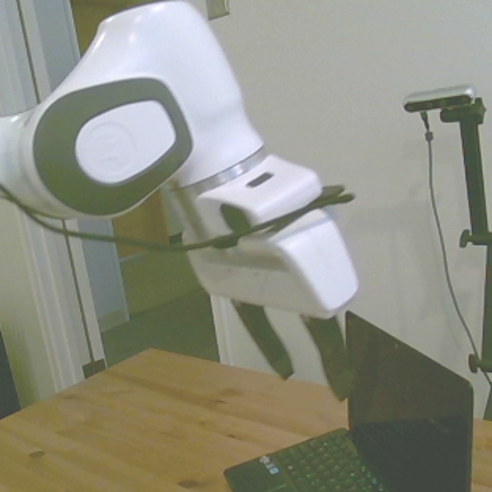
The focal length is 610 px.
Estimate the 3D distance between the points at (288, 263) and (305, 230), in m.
0.037
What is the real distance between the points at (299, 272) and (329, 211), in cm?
4.9
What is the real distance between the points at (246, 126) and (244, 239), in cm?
8.5
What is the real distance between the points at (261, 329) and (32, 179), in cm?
24.8
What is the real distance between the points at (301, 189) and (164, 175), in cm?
9.6
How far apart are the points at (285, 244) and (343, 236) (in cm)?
4.5
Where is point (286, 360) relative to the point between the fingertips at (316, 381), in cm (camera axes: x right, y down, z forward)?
-2.5, -1.5, 3.0
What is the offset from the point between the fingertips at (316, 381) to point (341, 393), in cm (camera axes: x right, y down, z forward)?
1.5, 0.3, -4.7
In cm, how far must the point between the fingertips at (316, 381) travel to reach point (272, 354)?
5.0
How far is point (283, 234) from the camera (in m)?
0.424
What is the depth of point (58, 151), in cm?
38.8
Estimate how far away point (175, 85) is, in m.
0.422
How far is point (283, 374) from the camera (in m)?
0.587
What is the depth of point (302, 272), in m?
0.433
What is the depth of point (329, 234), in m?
0.433
